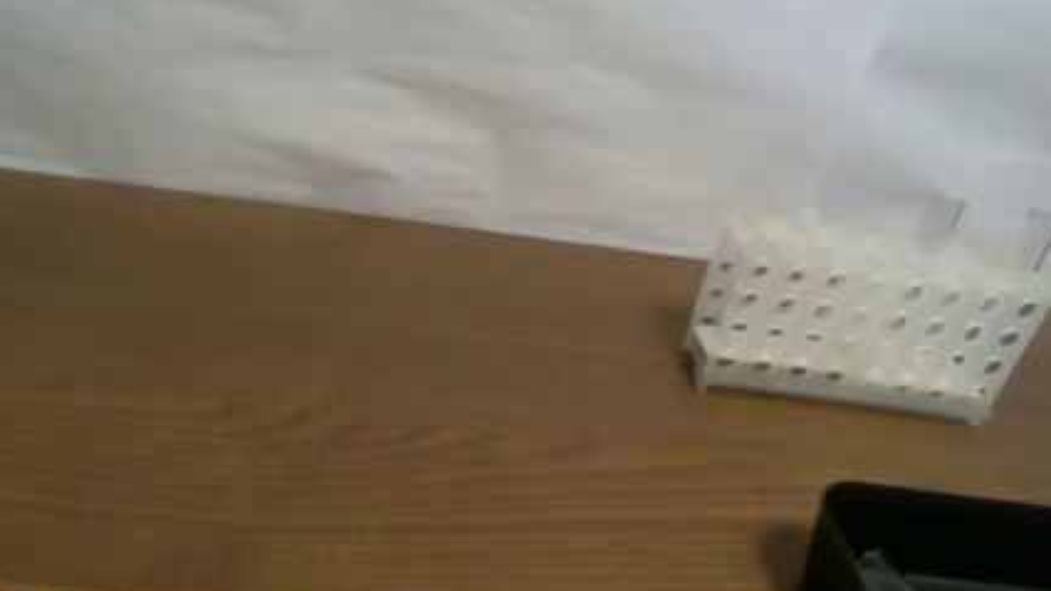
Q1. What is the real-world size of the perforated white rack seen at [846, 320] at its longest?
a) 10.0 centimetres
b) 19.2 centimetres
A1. b)

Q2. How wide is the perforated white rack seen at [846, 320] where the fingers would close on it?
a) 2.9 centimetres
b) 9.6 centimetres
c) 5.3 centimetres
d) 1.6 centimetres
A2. b)

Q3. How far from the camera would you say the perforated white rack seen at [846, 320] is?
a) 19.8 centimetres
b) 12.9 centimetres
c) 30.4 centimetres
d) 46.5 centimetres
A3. d)

